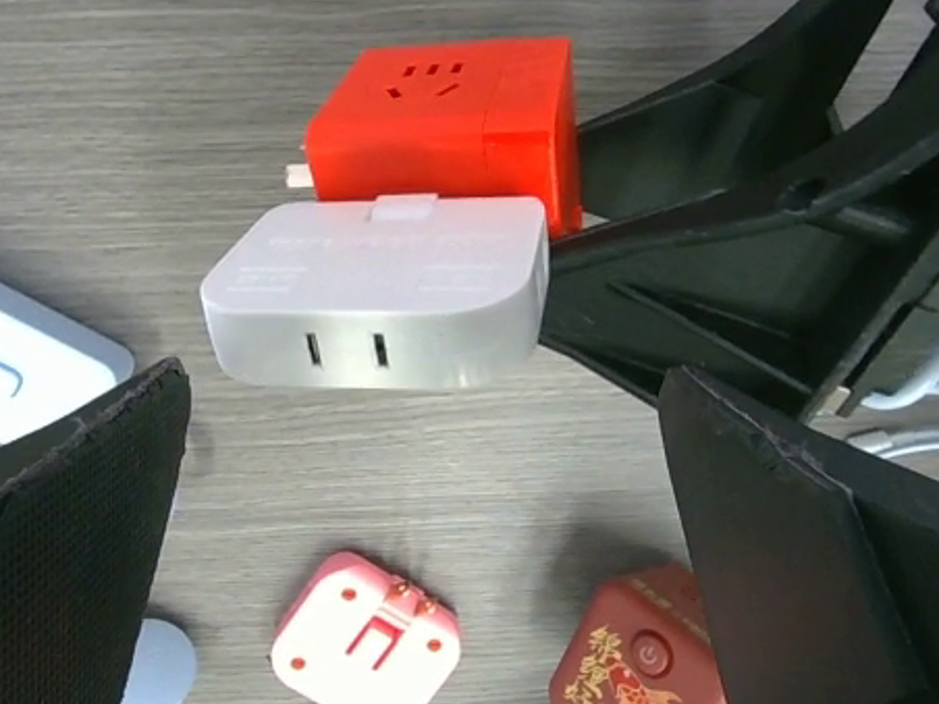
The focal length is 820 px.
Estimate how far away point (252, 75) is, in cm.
29.2
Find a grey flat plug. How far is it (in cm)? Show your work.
Location: (377, 293)
Opposite edges: (200, 293), (545, 293)
Apparent size = 545 − 200 = 345 px
Physical size ≈ 6.4 cm
Depth = focal length × physical size ÷ apparent size = 820 × 6.4 ÷ 345 = 15.2 cm
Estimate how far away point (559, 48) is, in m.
0.209
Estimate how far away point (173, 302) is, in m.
0.305
